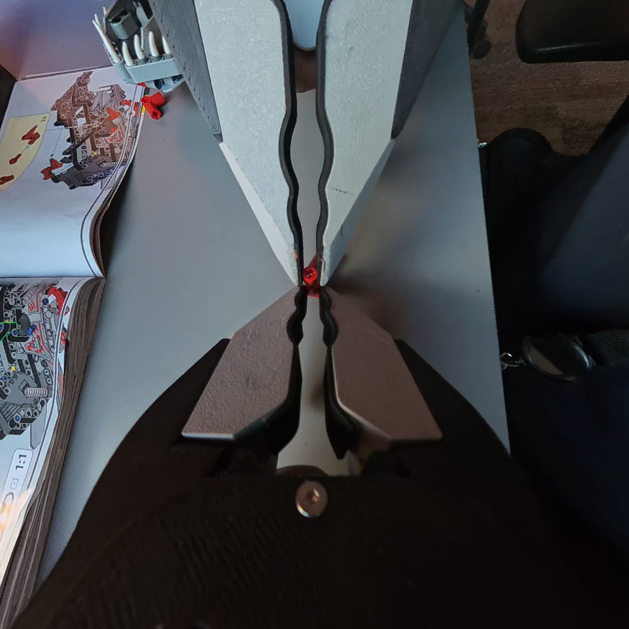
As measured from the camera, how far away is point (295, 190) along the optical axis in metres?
0.102

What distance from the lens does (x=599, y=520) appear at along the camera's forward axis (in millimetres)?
150

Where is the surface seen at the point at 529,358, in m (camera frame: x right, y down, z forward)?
(0.128, 0.026, 0.158)

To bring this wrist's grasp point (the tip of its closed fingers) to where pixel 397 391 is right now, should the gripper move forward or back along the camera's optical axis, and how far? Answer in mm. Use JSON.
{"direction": "back", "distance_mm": 76}

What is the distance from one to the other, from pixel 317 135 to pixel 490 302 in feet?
0.505

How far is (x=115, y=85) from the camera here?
21.6 cm

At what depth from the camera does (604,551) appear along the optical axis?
16.7 cm

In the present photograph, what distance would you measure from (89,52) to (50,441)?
31.4cm

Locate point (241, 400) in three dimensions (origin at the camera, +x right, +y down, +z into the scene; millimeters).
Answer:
(-20, 24, 73)

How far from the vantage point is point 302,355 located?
14.7 centimetres

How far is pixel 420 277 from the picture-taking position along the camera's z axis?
0.491ft

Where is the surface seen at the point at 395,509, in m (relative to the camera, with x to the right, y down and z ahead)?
(0.015, 0.036, 0.048)

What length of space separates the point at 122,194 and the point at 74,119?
0.307ft

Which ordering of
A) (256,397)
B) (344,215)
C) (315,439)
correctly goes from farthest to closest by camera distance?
(315,439) → (344,215) → (256,397)

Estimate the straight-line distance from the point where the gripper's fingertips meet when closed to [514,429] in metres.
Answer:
0.175

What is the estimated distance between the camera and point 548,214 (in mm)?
175

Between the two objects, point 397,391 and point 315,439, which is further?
point 315,439

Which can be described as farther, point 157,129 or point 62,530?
point 157,129

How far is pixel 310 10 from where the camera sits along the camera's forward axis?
0.310ft

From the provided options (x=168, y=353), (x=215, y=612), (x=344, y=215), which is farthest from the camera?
(x=168, y=353)

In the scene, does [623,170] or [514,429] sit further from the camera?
[514,429]

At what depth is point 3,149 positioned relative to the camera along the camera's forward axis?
213mm

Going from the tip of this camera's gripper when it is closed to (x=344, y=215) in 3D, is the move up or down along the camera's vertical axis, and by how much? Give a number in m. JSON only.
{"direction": "up", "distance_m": 0.024}

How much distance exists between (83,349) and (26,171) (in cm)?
15.5

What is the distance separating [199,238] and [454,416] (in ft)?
0.562

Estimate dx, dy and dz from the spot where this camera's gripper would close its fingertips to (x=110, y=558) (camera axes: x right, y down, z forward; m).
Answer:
(-0.033, 0.054, -0.110)

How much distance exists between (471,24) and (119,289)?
0.923 metres
